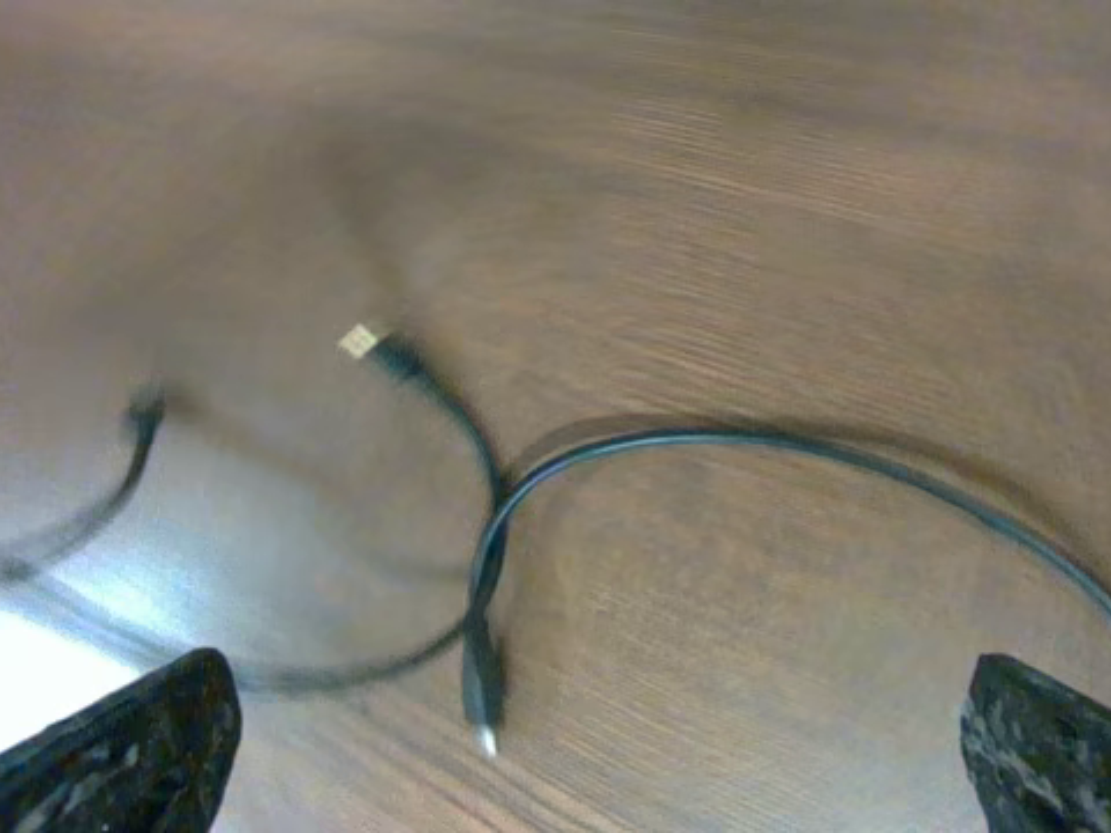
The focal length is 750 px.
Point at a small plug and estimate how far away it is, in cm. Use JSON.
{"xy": [480, 651], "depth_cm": 30.5}
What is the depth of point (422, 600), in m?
0.318
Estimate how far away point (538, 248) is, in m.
0.329
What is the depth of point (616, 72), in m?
0.332
